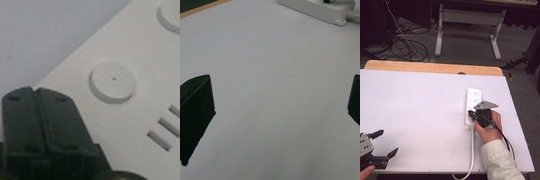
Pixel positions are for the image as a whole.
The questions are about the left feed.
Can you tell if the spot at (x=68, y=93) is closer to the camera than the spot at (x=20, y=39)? Yes.
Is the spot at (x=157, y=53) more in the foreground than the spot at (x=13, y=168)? No.
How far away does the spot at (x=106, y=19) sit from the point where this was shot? 191 mm.
